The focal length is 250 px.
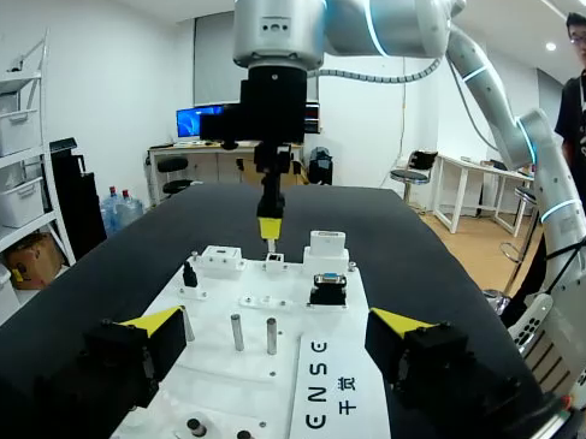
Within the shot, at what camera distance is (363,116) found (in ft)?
9.172

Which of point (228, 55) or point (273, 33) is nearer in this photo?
point (273, 33)

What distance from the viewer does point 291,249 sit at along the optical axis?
416 millimetres

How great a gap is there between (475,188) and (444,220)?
79.2 cm

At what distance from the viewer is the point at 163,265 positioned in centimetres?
35.2

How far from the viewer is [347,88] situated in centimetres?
271.1

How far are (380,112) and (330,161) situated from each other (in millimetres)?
914

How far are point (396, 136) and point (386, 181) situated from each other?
57.1 cm

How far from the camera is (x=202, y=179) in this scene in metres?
2.969

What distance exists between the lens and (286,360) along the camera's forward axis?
0.200 meters

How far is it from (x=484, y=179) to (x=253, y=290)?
12.187ft

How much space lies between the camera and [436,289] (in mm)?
307

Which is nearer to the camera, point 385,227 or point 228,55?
point 385,227

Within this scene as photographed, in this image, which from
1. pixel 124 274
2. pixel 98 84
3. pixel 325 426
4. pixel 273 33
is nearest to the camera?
pixel 325 426

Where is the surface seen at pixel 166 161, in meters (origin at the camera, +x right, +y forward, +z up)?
(-1.149, 2.076, 0.534)

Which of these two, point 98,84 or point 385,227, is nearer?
point 385,227

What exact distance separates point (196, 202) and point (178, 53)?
3208mm

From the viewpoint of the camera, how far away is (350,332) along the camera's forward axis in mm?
234

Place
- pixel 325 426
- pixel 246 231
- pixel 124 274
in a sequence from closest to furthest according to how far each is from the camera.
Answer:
1. pixel 325 426
2. pixel 124 274
3. pixel 246 231

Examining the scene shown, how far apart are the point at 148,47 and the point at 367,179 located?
3105 millimetres

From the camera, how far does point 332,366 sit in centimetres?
19.3

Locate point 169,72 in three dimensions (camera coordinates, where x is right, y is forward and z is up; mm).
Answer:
(-1532, 2537, 1873)

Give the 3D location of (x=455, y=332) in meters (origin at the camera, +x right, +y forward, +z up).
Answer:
(0.057, 0.068, -0.038)
